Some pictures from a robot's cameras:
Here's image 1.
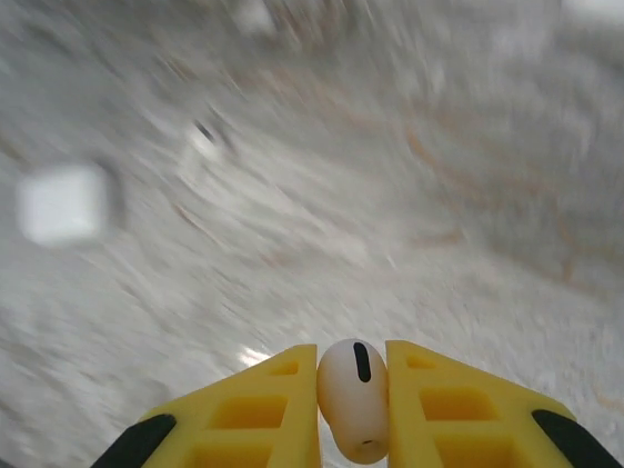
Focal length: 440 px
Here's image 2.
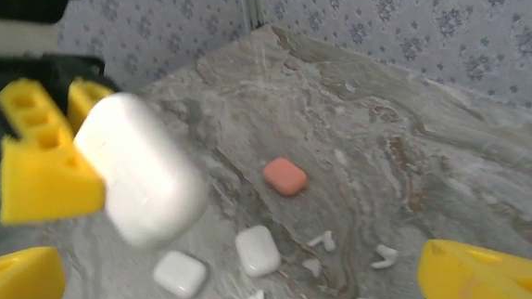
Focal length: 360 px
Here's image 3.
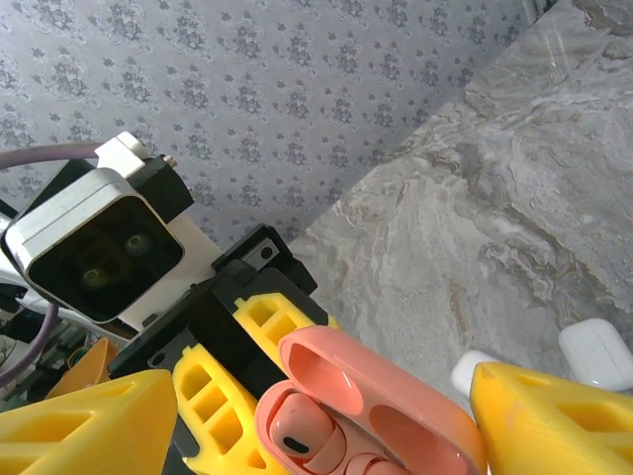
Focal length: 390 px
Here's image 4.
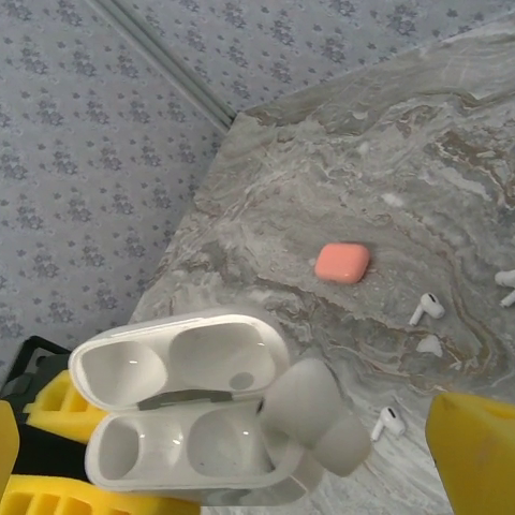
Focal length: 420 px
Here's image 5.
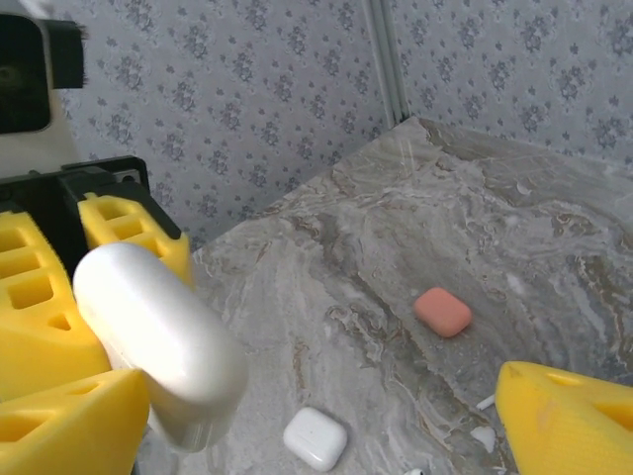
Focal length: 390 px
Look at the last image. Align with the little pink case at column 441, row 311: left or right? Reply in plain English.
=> Should be right.
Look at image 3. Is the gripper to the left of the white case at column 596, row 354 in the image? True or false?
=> True.
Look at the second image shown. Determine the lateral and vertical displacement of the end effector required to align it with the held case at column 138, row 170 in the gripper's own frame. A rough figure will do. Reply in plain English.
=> Move 4 cm left and 0 cm up.
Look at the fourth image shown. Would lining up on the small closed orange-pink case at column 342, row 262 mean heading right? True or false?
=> True.
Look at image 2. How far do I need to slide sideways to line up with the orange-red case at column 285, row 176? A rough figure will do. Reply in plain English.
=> Just about 7 cm right.
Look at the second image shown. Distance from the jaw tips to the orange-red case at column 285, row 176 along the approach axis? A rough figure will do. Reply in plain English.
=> The orange-red case at column 285, row 176: 35 cm.
